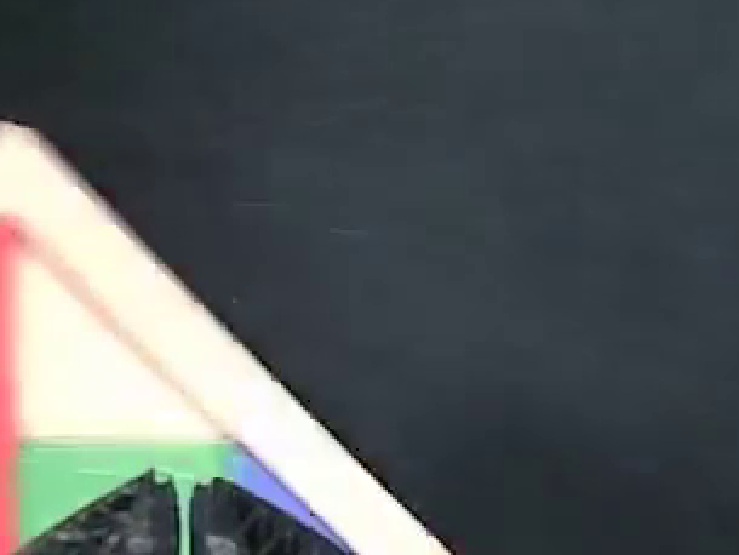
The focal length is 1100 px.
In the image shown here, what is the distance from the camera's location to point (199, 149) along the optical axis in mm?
182

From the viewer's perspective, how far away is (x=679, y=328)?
0.195 meters

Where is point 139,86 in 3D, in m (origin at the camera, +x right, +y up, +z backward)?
(-0.038, 0.031, -0.180)

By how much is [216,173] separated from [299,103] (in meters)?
0.018

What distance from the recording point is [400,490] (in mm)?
191

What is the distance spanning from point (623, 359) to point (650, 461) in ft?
0.062

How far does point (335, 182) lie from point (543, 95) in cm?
3.7

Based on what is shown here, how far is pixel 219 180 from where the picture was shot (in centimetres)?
18.3

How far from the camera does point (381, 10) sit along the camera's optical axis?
18.4cm

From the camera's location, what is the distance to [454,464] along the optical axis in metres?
0.192

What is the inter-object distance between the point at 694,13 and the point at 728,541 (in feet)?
0.298

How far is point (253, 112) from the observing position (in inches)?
7.19

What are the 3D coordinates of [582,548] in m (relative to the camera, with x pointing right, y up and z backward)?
(0.038, -0.048, -0.197)

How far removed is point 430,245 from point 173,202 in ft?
0.144

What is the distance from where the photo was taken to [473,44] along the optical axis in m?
0.187

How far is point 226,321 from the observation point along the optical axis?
18.5 centimetres

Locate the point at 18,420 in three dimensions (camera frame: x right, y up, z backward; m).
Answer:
(-0.058, -0.024, -0.177)

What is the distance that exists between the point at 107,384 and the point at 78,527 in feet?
0.210
